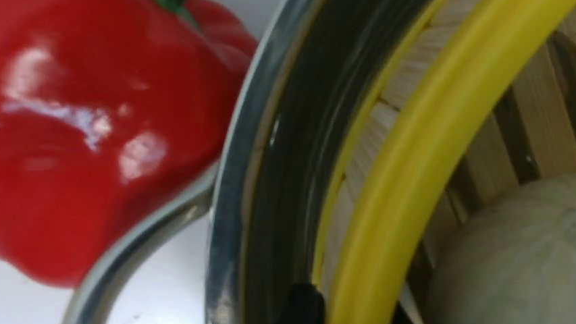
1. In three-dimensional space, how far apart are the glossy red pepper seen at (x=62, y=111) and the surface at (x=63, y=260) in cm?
About 4.2 centimetres
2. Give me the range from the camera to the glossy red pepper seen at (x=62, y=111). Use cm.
About 13.1 centimetres
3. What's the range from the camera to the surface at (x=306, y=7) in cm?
About 12.6 centimetres
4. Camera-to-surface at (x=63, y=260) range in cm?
About 15.4 centimetres
